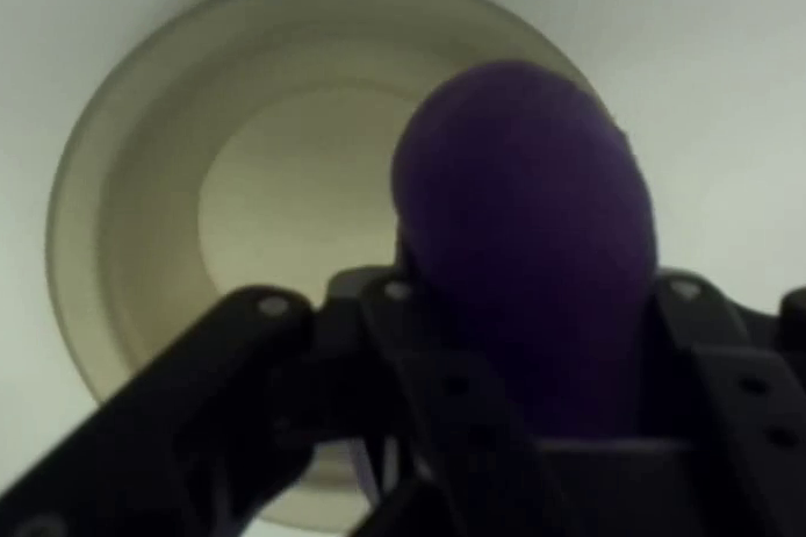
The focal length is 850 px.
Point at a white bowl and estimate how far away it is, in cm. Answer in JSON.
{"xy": [223, 190], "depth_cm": 25.3}
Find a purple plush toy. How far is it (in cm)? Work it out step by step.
Position in the image: (518, 184)
Opposite edges: (439, 89), (636, 364)
Size in pixels = √((636 − 439)² + (364 − 89)²) = 338 px
Physical size ≈ 5.6 cm
Distance = focal length × physical size ÷ size in pixels = 850 × 5.6 ÷ 338 = 14.1 cm
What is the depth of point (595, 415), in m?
0.121
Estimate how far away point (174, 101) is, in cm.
22.5
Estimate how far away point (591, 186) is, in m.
0.135
